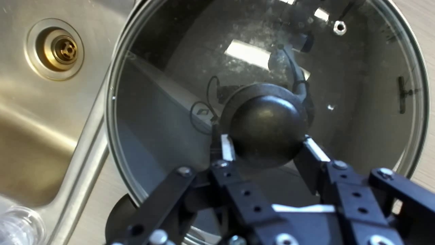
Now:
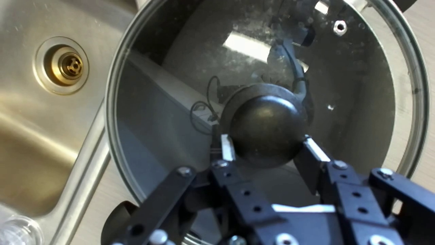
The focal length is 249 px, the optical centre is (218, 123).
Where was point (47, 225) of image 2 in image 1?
[48, 215]
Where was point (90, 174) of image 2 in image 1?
[91, 163]
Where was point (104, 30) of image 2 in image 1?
[99, 11]
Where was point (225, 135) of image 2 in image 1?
moved
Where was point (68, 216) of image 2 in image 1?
[70, 206]
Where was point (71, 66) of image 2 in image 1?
[65, 50]
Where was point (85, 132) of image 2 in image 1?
[82, 119]
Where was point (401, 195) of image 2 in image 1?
on the gripper
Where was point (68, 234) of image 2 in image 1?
[70, 224]
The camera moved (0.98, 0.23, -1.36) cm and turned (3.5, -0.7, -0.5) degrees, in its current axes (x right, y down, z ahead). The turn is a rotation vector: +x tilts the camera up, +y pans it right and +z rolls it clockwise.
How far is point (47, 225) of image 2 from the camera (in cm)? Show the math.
In image 1: (48, 215)
Lens distortion: small
Corrected for the turn = (48, 215) rotated by (-3.5, 0.7, 0.5) degrees = (47, 230)
Parallax in y = 230 - 225 = 5 px, too small to triangulate
Depth by eye ~ 36.2 cm
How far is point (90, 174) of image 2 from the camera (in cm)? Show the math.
In image 1: (91, 163)
Lens distortion: small
Corrected for the turn = (91, 163) rotated by (-3.5, 0.7, 0.5) degrees = (93, 177)
Parallax in x = 93 - 90 = 3 px, too small to triangulate
Depth by eye ~ 34.0 cm
